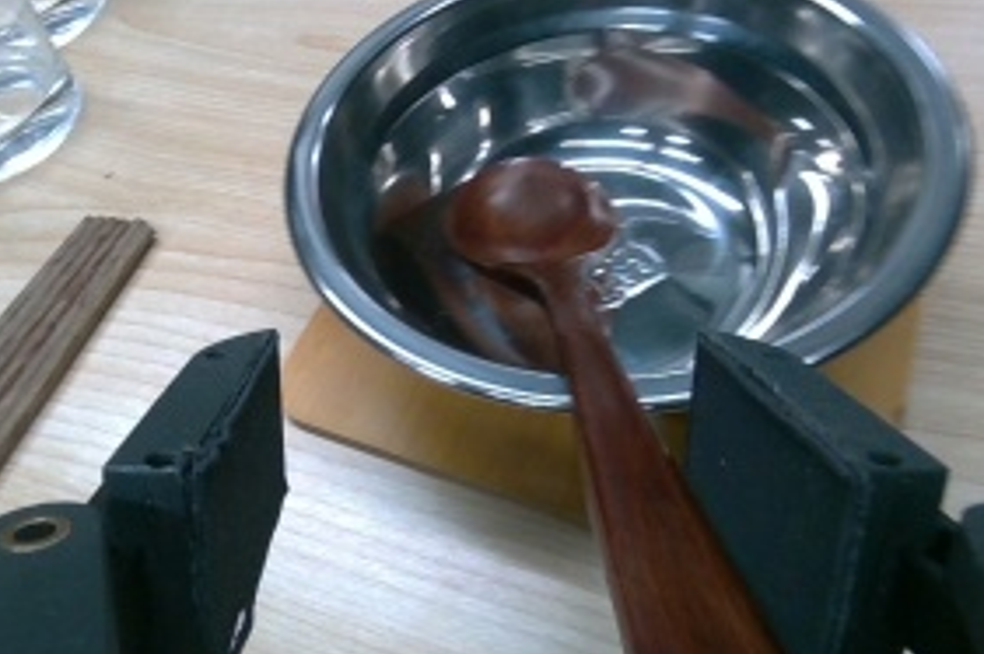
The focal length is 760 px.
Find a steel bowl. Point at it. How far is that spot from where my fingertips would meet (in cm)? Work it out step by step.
Where the fingertips would meet: at (481, 380), depth ≈ 11.2 cm
Steel bowl: at (677, 68), depth ≈ 19.6 cm
Ahead = object depth − fingertip depth = 19.6 − 11.2 = 8.4 cm
Right of the fingertips ≈ 5.8 cm
Down from the fingertips ≈ -7.6 cm
Total distance = √(ahead² + right² + down²) = √(8.4² + 5.8² + (-7.6)²) = 12.7 cm
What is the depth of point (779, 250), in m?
0.18
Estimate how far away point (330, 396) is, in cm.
19.0
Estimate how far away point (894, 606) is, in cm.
6.9
